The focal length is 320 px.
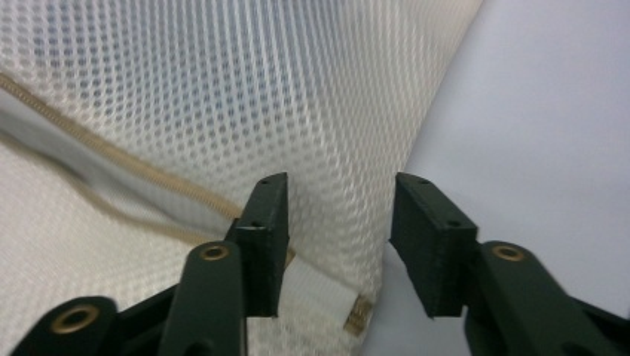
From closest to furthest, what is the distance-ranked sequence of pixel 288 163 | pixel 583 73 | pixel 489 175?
1. pixel 288 163
2. pixel 489 175
3. pixel 583 73

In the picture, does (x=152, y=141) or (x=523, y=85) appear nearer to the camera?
(x=152, y=141)

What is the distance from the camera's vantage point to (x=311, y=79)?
107 millimetres

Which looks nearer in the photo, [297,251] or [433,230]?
[433,230]

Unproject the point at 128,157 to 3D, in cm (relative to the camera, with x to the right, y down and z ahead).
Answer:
(-6.4, -0.7, 11.1)

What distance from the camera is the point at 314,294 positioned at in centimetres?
10.9

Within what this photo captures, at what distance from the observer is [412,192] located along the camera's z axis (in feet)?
0.28

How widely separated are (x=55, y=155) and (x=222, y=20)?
0.09m

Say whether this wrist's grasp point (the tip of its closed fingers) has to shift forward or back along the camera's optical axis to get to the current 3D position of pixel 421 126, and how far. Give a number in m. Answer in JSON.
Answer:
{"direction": "forward", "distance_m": 0.052}

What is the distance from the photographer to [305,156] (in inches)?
4.19

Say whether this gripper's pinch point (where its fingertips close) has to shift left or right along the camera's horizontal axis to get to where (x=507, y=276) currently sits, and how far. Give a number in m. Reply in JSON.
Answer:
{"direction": "right", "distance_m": 0.027}

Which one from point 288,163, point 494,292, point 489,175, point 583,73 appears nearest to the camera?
point 494,292

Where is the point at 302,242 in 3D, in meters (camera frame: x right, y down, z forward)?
(-0.004, 0.023, 0.115)

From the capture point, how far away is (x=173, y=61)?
0.387 feet

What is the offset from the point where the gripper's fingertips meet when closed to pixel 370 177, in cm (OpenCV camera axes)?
(1.2, -0.9, 0.7)

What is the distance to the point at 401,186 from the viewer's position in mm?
91

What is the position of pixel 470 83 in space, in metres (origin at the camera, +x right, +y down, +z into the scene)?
(0.082, -0.050, 0.169)

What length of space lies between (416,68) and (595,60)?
4.00 inches

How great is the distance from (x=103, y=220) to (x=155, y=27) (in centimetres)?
7.3

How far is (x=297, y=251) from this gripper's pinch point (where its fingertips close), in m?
0.02

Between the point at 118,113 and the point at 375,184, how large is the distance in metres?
0.09

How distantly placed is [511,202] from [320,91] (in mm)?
98

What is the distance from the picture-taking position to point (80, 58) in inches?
4.16

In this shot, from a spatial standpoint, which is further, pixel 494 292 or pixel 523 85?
pixel 523 85

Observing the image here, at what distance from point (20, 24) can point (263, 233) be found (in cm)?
11.5

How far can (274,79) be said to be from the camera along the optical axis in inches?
4.08

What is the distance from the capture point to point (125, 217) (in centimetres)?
12.2
